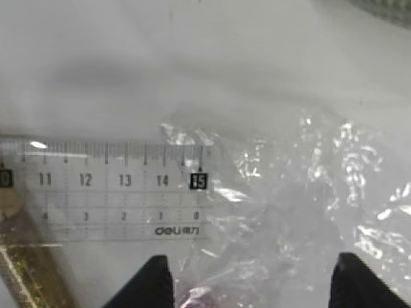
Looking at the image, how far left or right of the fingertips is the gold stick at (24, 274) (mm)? left: 63
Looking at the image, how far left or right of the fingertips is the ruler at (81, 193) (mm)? left: 45
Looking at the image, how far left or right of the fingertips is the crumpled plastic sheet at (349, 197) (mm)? right: 39
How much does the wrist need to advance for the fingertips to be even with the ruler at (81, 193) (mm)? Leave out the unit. 14
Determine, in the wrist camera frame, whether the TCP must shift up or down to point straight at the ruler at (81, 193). up
